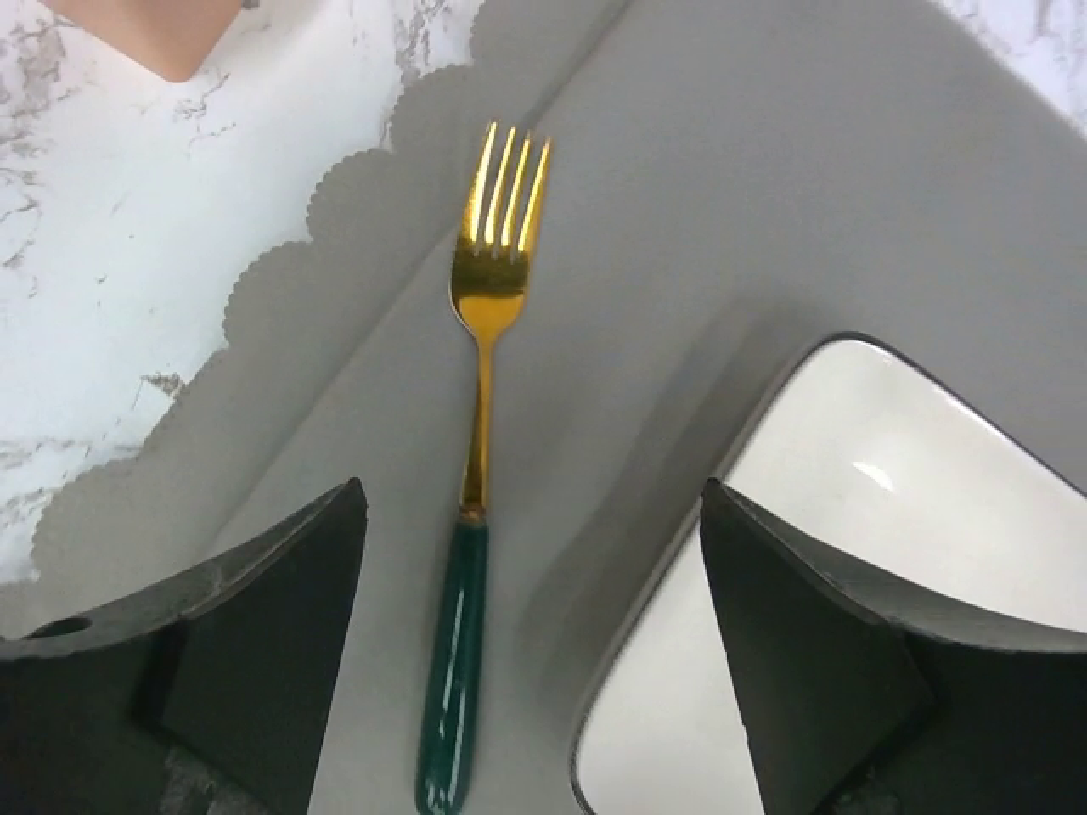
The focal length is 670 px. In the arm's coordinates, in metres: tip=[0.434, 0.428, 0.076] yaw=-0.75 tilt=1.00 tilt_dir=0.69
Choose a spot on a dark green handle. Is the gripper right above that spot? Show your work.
Dark green handle: pixel (447, 742)
Going straight down, the gripper lands at: (502, 499)
Offset right in the image ≈ -0.015 m
Offset up in the image ≈ -0.066 m
Image right, in the arm's axes = (cos(yaw), sin(yaw)) = (cos(-0.75), sin(-0.75)) = (0.732, -0.682)
Image up, in the arm's axes = (-sin(yaw), cos(yaw)) = (0.682, 0.732)
Move = offset right × image right + offset up × image up = -0.015 × (0.732, -0.682) + (-0.066) × (0.682, 0.732) = (-0.056, -0.038) m
New position = tip + move = (0.434, 0.428) + (-0.056, -0.038) = (0.378, 0.390) m
Length of the move = √((-0.056)² + (-0.038)²) = 0.068 m
Lined up (within 0.02 m)? 0.068 ≥ 0.02, so no
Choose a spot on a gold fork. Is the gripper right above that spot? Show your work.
Gold fork: pixel (493, 255)
Going straight down, the gripper lands at: (502, 499)
Offset right in the image ≈ -0.003 m
Offset up in the image ≈ 0.071 m
Image right, in the arm's axes = (cos(yaw), sin(yaw)) = (cos(-0.75), sin(-0.75)) = (0.732, -0.682)
Image up, in the arm's axes = (-sin(yaw), cos(yaw)) = (0.682, 0.732)
Move = offset right × image right + offset up × image up = -0.003 × (0.732, -0.682) + 0.071 × (0.682, 0.732) = (0.046, 0.054) m
New position = tip + move = (0.434, 0.428) + (0.046, 0.054) = (0.480, 0.482) m
Length of the move = √(0.046² + 0.054²) = 0.071 m
Lined up (within 0.02 m)? 0.071 ≥ 0.02, so no
